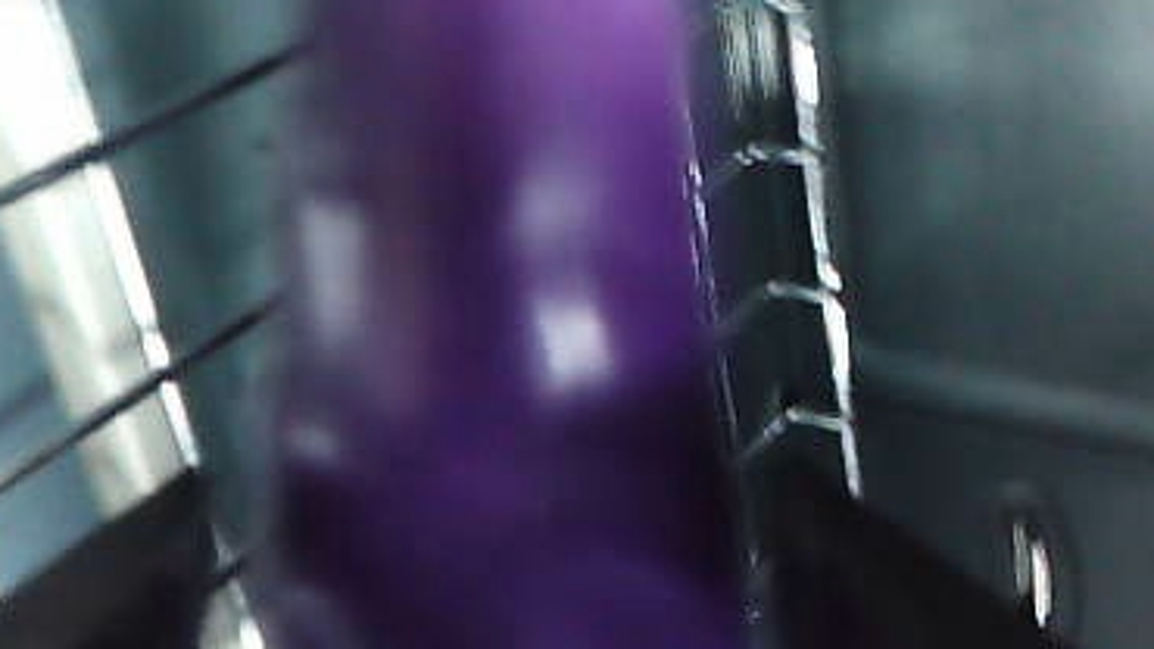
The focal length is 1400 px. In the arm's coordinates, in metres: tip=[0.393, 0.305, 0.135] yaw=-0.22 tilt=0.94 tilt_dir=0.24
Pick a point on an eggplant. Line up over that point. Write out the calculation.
Eggplant: at (513, 366)
Where the gripper would land: (500, 508)
Error right in the picture ≈ -0.009 m
Error up in the picture ≈ 0.014 m
Picture right, in the arm's axes = (cos(yaw), sin(yaw)) = (cos(-0.22), sin(-0.22)) = (0.976, -0.218)
Picture up, in the arm's axes = (-sin(yaw), cos(yaw)) = (0.218, 0.976)
Move = error right × picture right + error up × picture up = -0.009 × (0.976, -0.218) + 0.014 × (0.218, 0.976) = (-0.006, 0.016) m
Goal = tip + move = (0.393, 0.305) + (-0.006, 0.016) = (0.387, 0.321) m
Length of the move = √((-0.006)² + 0.016²) = 0.017 m
Already lined up (within 0.02 m)? 0.017 < 0.02, so yes
